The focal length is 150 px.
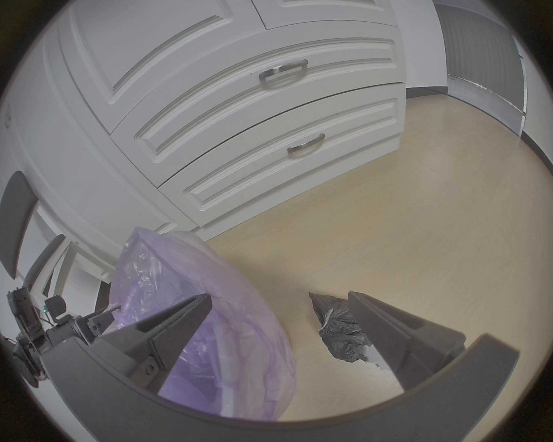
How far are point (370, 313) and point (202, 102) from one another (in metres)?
0.387

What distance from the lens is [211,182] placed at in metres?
0.368

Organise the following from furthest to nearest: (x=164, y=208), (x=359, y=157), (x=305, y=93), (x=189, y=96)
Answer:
1. (x=359, y=157)
2. (x=164, y=208)
3. (x=305, y=93)
4. (x=189, y=96)

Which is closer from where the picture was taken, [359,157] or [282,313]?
[282,313]

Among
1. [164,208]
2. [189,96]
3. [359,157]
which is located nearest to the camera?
[189,96]

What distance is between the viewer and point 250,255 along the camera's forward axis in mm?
423

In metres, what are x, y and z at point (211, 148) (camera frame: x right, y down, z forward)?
(-0.149, -0.169, 0.306)

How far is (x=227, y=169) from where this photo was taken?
1.172ft

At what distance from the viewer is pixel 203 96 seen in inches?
8.77

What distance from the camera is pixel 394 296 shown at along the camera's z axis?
0.233 meters

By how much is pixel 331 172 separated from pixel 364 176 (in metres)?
0.115

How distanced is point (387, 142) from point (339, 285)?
50.7 cm

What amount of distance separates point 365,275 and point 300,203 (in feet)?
0.919

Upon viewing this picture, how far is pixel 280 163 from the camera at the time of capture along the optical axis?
15.20 inches

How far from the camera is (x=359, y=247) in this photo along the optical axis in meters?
0.323

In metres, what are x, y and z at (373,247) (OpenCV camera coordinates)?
(0.225, 0.060, 0.310)

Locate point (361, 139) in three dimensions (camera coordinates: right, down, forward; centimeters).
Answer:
(25.9, -24.9, 38.3)

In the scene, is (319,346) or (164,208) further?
(164,208)

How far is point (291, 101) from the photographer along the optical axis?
0.905 ft

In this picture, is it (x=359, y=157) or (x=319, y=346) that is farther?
(x=359, y=157)

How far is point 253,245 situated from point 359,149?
1.495 ft

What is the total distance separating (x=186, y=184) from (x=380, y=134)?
0.596 metres

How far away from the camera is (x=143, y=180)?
0.295 m
